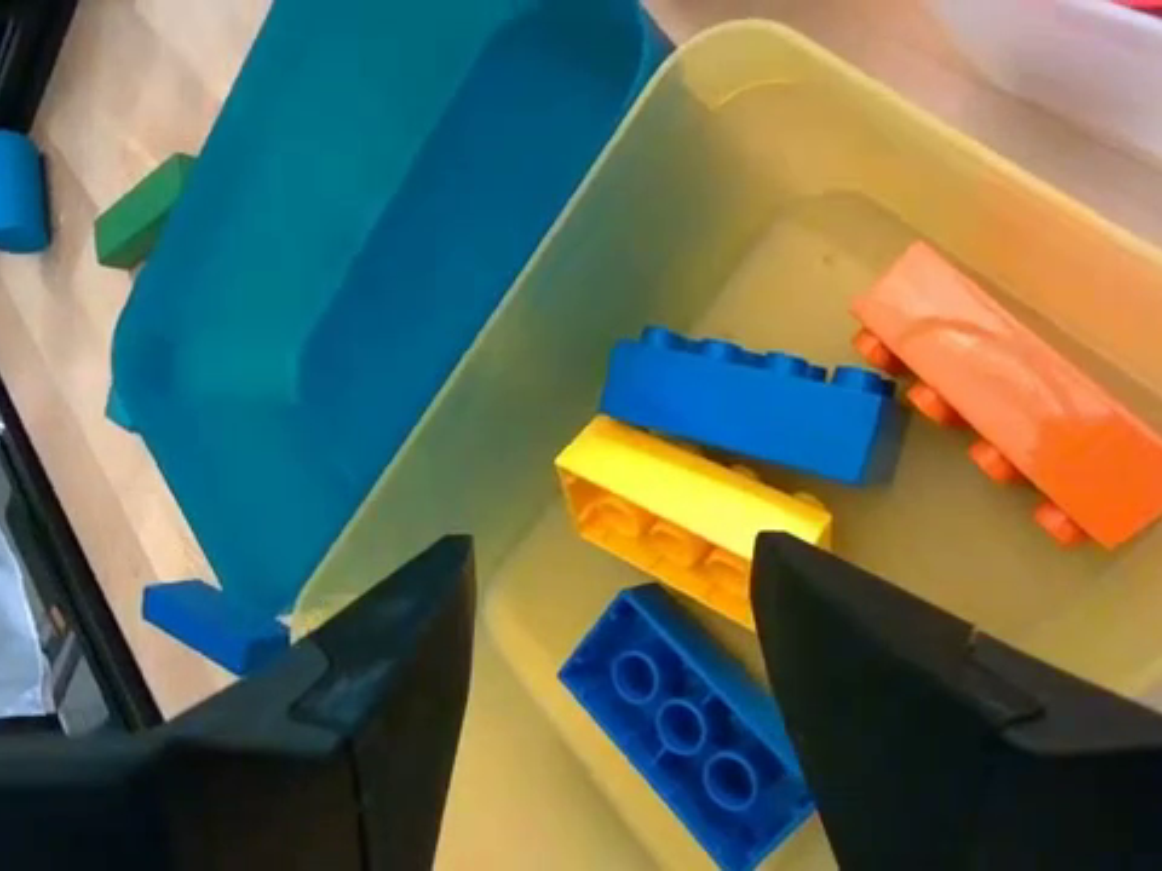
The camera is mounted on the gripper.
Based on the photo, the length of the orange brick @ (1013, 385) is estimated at 64 mm.
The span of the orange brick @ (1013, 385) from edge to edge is 24 mm.
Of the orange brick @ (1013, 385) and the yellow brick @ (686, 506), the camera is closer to the orange brick.
